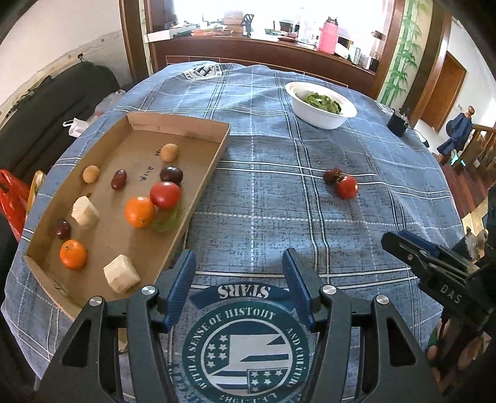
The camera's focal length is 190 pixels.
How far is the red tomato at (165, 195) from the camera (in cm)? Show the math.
Actual size ≈ 3.0 cm
Edges: (165, 181), (165, 209)
Size in the image = 209 − 181 = 28 px
Distance = focal length × actual size ÷ size in the image = 190 × 3.0 ÷ 28 = 20.4 cm
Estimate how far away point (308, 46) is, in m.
0.57
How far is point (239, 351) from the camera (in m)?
0.14
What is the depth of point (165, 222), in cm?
19.5
